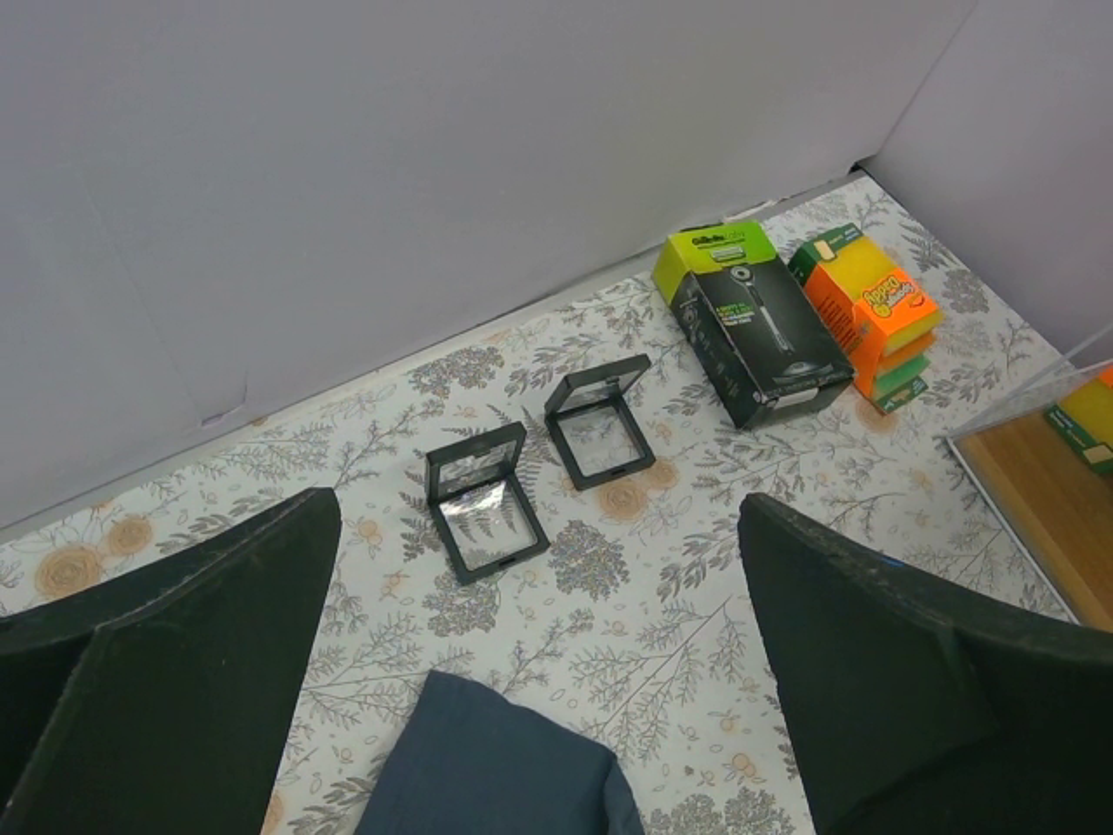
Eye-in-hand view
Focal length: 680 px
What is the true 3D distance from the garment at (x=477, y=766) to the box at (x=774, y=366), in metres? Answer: Best guess: 0.326 metres.
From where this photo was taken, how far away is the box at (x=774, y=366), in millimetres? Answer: About 485 millimetres.
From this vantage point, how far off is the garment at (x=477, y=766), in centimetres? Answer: It's about 38.7 centimetres away.
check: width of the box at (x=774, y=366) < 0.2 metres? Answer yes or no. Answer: yes
